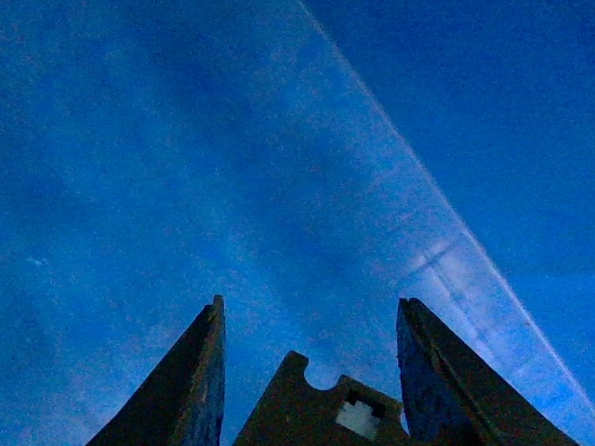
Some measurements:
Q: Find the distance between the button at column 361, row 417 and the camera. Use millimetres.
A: 77 mm
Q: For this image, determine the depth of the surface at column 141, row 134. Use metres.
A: 0.213 m
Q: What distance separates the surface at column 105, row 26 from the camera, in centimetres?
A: 22.0 cm
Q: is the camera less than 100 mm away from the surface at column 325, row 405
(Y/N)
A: Y
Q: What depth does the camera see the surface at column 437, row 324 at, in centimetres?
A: 9.2 cm
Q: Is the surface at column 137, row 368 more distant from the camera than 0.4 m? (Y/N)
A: N
